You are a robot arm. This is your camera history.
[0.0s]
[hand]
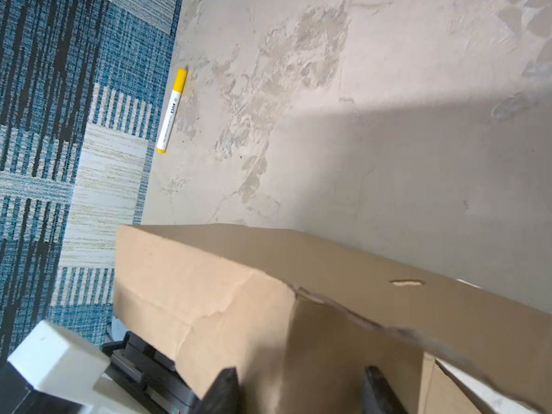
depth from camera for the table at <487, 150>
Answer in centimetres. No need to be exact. It's roughly 19 cm from the lens.
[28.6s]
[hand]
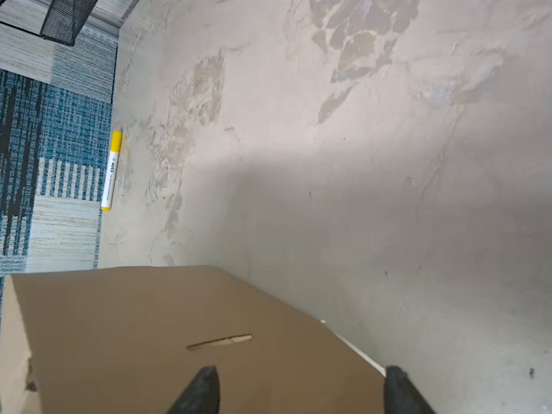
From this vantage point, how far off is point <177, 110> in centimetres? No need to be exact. 44 cm from the camera.
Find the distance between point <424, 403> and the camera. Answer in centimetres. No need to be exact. 7 cm, roughly.
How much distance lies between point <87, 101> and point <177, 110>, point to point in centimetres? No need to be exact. Roughly 40 cm in a straight line.
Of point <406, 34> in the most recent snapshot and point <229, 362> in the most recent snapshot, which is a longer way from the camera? I'd go with point <406, 34> in the most recent snapshot.
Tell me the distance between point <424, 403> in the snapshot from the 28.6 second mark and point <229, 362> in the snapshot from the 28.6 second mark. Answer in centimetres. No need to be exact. ~11 cm
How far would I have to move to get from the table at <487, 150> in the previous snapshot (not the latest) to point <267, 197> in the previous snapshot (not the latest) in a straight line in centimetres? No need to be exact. It's about 22 cm.
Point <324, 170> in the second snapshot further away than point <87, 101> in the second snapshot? No.
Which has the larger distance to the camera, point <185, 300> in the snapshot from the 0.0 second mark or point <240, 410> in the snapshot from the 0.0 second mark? Point <185, 300> in the snapshot from the 0.0 second mark lies farther out.
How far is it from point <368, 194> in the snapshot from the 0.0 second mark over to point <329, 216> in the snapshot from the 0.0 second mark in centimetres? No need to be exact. It's about 4 cm.
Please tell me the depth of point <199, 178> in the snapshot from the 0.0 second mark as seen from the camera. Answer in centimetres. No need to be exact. 48 cm from the camera.
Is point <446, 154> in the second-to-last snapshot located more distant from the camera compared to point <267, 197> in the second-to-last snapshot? No.
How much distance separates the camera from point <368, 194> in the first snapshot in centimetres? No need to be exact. I'd estimate 26 cm.
